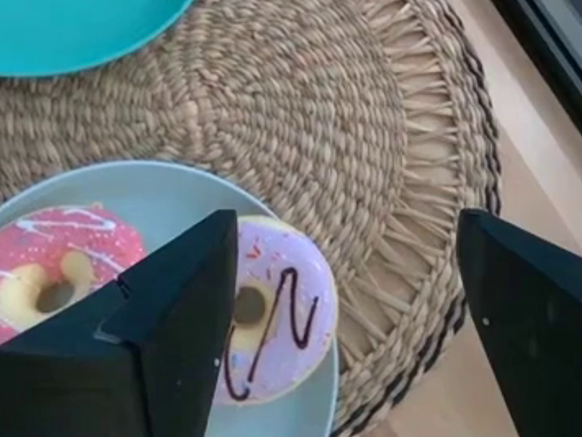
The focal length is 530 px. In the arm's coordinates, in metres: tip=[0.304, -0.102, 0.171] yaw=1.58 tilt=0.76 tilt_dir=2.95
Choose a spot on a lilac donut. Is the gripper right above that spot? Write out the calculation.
Lilac donut: at (272, 306)
Where the gripper would land: (277, 302)
Gap right in the picture: about -0.002 m
Gap up in the picture: about -0.001 m
Picture right, in the arm's axes = (cos(yaw), sin(yaw)) = (cos(1.58), sin(1.58)) = (-0.009, 1.000)
Picture up, in the arm's axes = (-sin(yaw), cos(yaw)) = (-1.000, -0.009)
Move = gap right * picture right + gap up * picture up = -0.002 * (-0.009, 1.000) + (-0.001) * (-1.000, -0.009) = (0.001, -0.002) m
Goal = tip + move = (0.304, -0.102) + (0.001, -0.002) = (0.305, -0.104) m
Length of the move = sqrt(0.001^2 + (-0.002)^2) = 0.002 m
Lined up (within 0.02 m)? 0.002 < 0.02, so yes
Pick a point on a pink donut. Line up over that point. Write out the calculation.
Pink donut: at (43, 285)
Where the gripper would land: (277, 302)
Gap right in the picture: about -0.100 m
Gap up in the picture: about 0.006 m
Picture right, in the arm's axes = (cos(yaw), sin(yaw)) = (cos(1.58), sin(1.58)) = (-0.009, 1.000)
Picture up, in the arm's axes = (-sin(yaw), cos(yaw)) = (-1.000, -0.009)
Move = gap right * picture right + gap up * picture up = -0.100 * (-0.009, 1.000) + 0.006 * (-1.000, -0.009) = (-0.005, -0.100) m
Goal = tip + move = (0.304, -0.102) + (-0.005, -0.100) = (0.299, -0.202) m
Length of the move = sqrt((-0.005)^2 + (-0.100)^2) = 0.100 m
Lined up before moving (within 0.02 m)? 0.100 >= 0.02, so no
